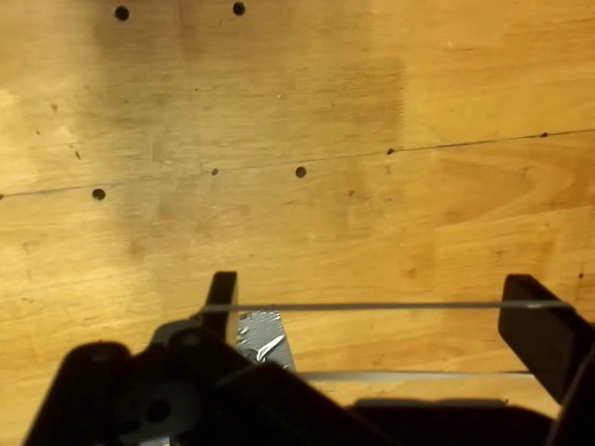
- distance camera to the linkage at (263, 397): 8.7 cm
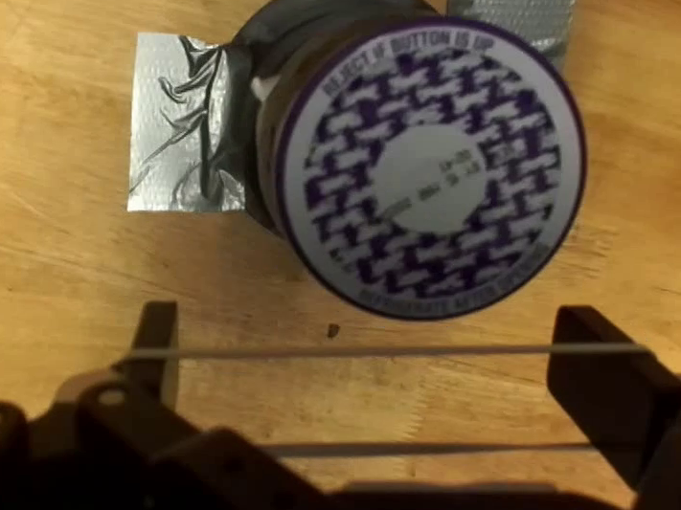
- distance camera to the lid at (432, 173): 14.9 cm
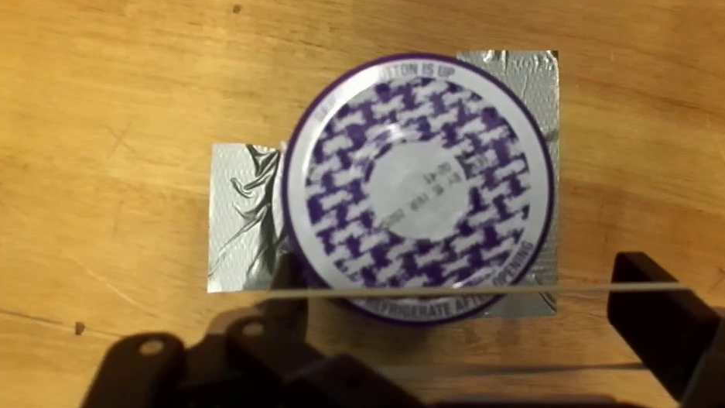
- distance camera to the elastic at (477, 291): 13.1 cm
